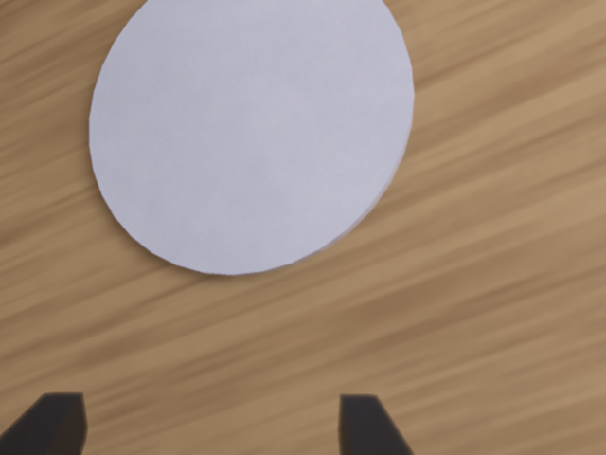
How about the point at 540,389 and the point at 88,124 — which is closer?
the point at 540,389

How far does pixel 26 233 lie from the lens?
20.3cm

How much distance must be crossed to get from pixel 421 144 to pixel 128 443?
115 mm

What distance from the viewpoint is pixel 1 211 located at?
0.679ft

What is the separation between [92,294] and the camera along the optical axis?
0.192 m

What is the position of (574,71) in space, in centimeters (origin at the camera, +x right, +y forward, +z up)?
(6.9, 16.9, 4.0)

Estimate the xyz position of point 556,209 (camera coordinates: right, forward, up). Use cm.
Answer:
(6.2, 16.4, 0.5)

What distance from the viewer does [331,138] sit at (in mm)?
178

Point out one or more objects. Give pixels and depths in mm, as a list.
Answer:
- coaster (250, 127): 185 mm

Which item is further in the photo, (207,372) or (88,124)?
(88,124)

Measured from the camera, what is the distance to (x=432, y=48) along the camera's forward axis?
180mm

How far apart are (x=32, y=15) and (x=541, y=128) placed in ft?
0.548

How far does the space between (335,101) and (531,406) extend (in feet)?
0.301

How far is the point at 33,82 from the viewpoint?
0.701 feet

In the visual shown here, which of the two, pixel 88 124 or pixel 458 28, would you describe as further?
pixel 88 124

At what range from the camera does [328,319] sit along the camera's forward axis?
173 mm

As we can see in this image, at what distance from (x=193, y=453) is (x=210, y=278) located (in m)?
0.047

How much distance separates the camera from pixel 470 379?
0.161 m
